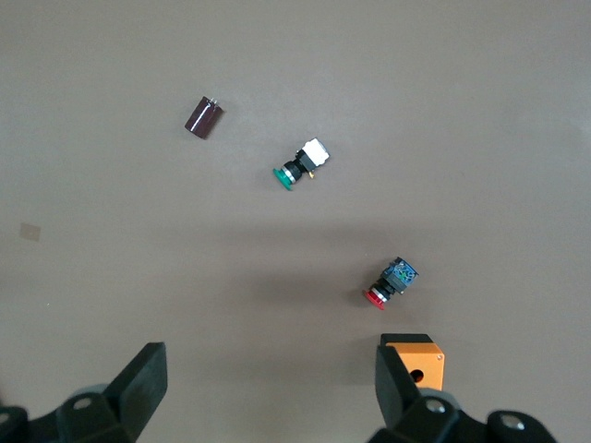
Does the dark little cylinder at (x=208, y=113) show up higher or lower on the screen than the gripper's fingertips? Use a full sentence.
In the image, the dark little cylinder at (x=208, y=113) appears higher than the gripper's fingertips.
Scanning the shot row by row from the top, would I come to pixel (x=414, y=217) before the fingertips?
Yes.
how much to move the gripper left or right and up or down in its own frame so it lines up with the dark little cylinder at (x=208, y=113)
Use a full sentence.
Move the gripper 10.9 cm to the left and 17.2 cm up.
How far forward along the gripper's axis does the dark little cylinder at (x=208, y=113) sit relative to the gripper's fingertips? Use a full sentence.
Along where the gripper points, the separation between its tips and the dark little cylinder at (x=208, y=113) is 34.9 cm.
